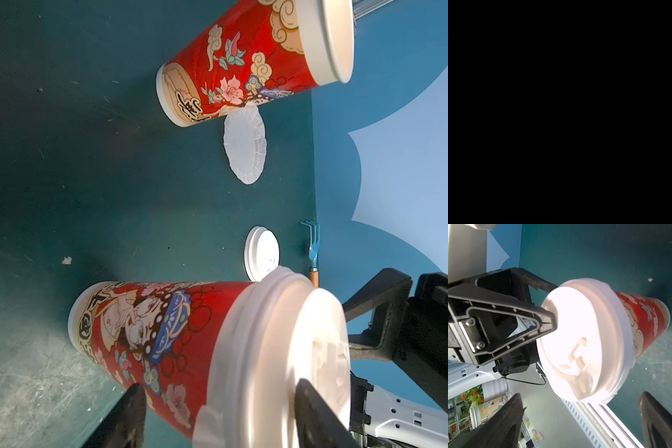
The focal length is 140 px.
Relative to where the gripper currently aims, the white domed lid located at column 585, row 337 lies 5 millimeters right and 39 millimeters up.
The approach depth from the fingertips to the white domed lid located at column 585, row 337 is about 19 millimeters.
